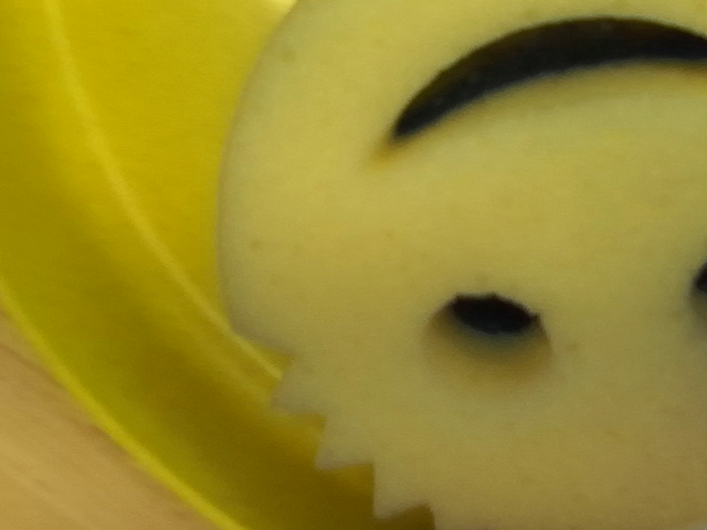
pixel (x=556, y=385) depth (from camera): 16.5 cm
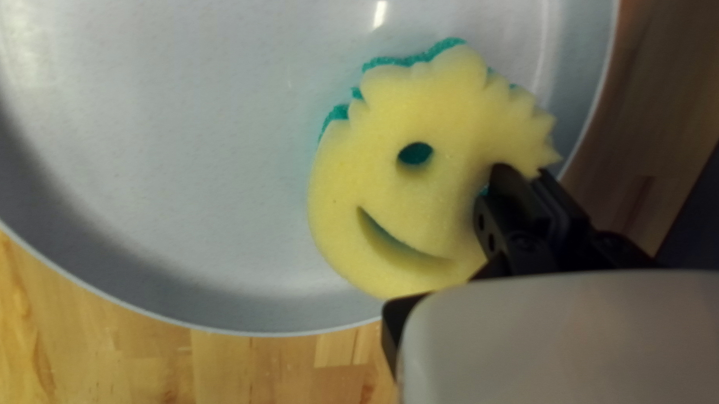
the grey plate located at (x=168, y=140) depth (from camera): 16.4 cm
